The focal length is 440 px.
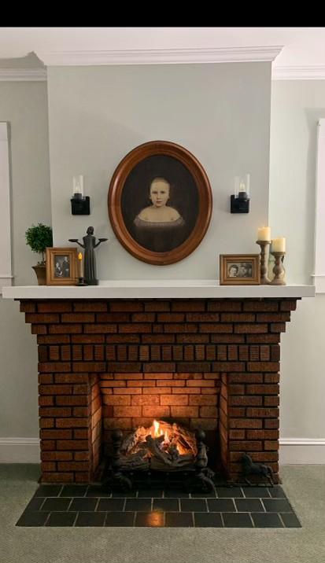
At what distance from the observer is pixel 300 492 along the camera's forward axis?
2510 mm

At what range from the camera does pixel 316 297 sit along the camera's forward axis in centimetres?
284

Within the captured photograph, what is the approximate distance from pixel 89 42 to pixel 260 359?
6.61ft

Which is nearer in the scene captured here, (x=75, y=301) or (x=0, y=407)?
(x=75, y=301)

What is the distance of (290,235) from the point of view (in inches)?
111

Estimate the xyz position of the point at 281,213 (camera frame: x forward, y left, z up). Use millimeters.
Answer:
(2805, -758, 434)

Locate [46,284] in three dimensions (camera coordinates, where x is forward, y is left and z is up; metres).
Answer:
(2.58, 0.68, -0.02)

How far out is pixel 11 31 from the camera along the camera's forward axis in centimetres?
229

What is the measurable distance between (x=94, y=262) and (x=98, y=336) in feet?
1.43

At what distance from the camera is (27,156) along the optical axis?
9.23 feet

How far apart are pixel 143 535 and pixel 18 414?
1237 mm

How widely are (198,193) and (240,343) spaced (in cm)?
91

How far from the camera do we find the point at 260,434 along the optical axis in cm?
253

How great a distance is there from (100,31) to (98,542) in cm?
256

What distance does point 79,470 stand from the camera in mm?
2568

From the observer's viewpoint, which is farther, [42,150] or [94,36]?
[42,150]

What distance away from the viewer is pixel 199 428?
285 centimetres

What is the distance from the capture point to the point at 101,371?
2529 mm

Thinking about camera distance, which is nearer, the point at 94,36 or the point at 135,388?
the point at 94,36

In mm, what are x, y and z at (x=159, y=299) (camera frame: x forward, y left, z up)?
(2439, 17, -98)

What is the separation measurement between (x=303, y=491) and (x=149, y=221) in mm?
1805
